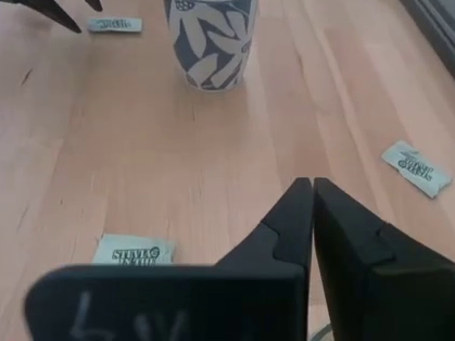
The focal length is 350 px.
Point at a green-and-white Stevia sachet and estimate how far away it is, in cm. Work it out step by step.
Position in the image: (403, 156)
Endpoints: (390, 147), (441, 188)
Span in the image = sqrt((441 - 390)^2 + (188 - 147)^2) = 65 px
Real span: about 6.0 cm
Distance = focal length * real span / span in the image = 350 * 6.0 / 65 = 32.3 cm
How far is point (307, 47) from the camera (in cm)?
44.2
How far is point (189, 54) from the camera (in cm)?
32.8
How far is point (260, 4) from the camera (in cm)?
49.5
